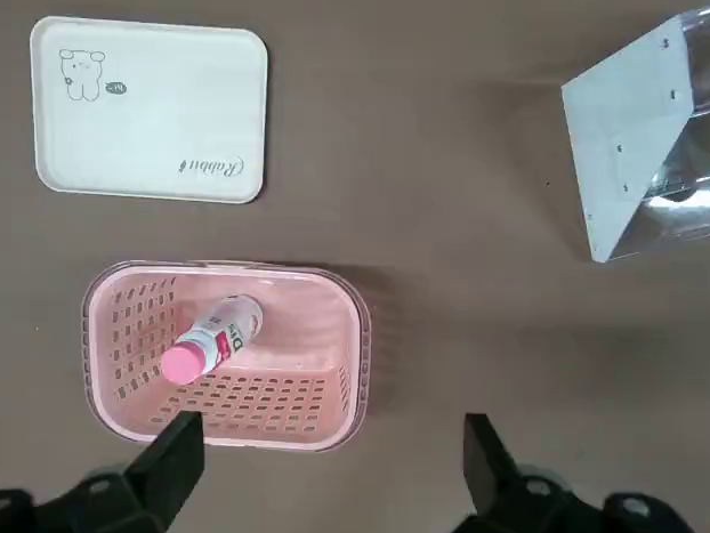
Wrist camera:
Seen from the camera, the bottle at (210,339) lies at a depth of 45.8 cm.
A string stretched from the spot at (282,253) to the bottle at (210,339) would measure 19.1 cm.
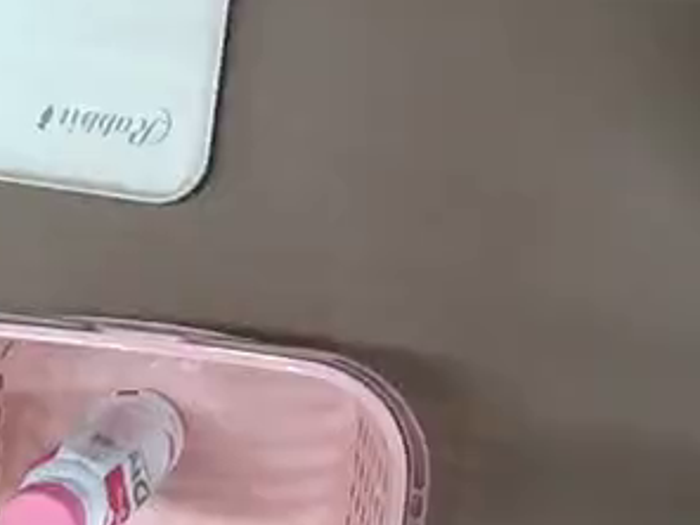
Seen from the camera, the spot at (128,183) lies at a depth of 61.3 cm.
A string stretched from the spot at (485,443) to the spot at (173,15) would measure 35.3 cm.
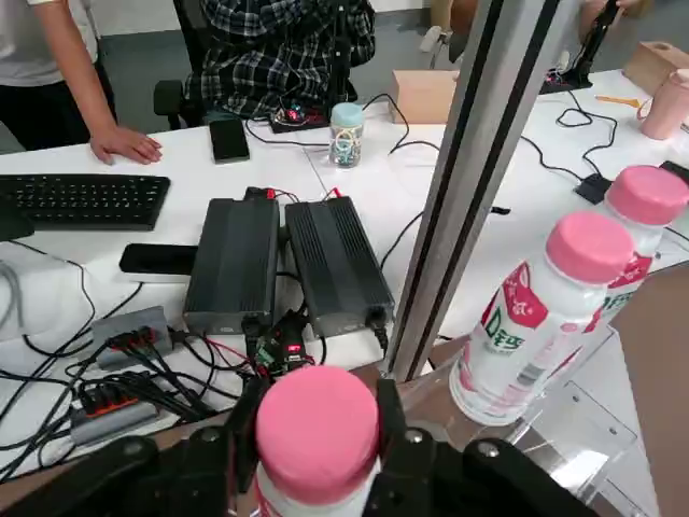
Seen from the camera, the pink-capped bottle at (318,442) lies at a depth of 12.3 cm.
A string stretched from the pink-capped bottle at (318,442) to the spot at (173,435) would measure 47.1 cm.
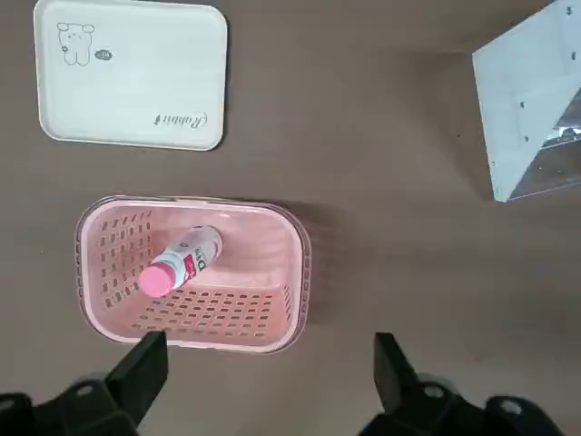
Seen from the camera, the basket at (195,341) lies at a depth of 47.1 cm.
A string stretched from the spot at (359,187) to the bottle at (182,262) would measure 30.9 cm.
